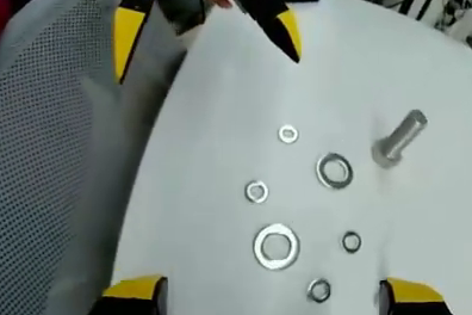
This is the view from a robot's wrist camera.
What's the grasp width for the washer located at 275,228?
3.5cm.
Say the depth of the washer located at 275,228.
19.8cm.
